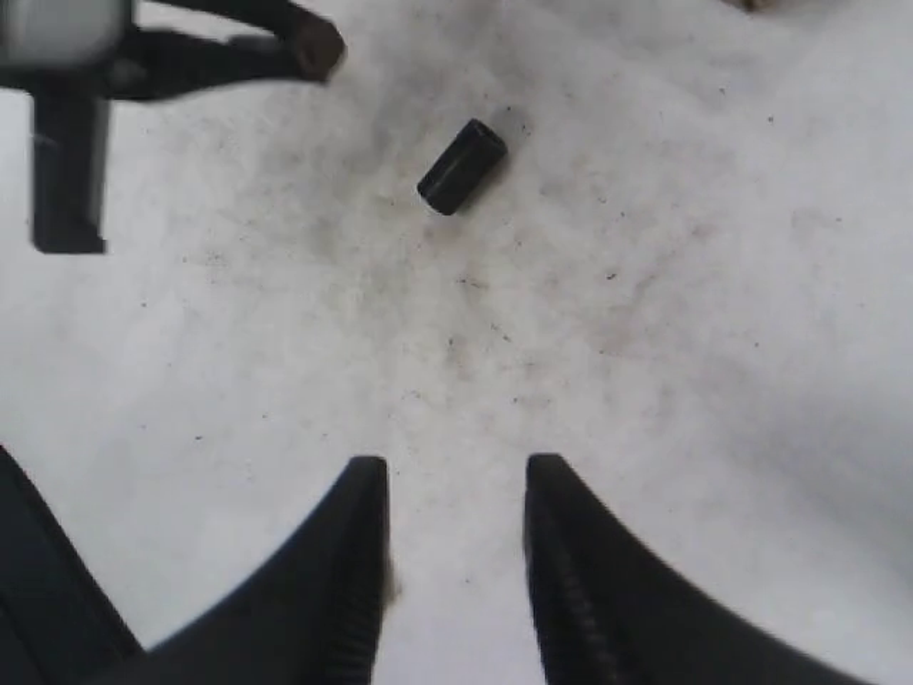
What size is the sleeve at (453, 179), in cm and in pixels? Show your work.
Actual size ≈ 3.6 cm
Edges: (431, 206), (493, 131)
Size in the image = √((493 - 431)² + (206 - 131)²) = 97 px
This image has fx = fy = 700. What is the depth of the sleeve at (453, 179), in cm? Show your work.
Depth = focal length · actual size / size in the image = 700 · 3.6 / 97 = 26.0 cm
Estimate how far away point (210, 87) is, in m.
0.226
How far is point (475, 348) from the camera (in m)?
0.272
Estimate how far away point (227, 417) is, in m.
0.342
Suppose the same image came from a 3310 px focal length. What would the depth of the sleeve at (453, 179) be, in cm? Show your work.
Depth = focal length · actual size / size in the image = 3310 · 3.6 / 97 = 122.8 cm
